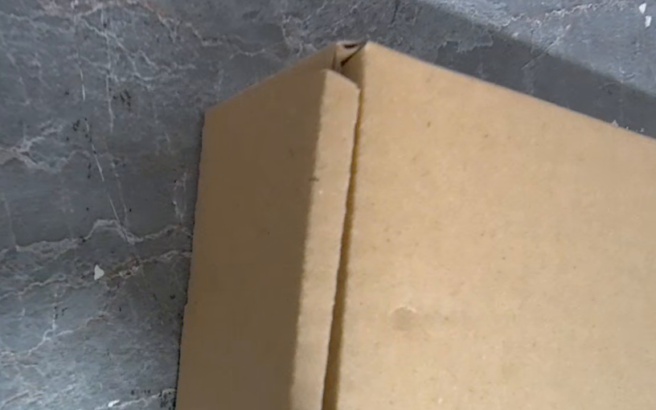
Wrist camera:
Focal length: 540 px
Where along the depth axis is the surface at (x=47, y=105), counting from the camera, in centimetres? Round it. 12 centimetres or so.
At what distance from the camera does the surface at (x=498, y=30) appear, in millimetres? I'd estimate 234 millimetres.
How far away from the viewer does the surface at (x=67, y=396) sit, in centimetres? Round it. It's about 12 centimetres away.
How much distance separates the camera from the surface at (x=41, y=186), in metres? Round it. Around 0.12 metres.
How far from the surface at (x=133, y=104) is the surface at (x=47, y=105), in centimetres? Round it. I'd say 2 centimetres.
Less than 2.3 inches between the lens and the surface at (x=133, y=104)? no
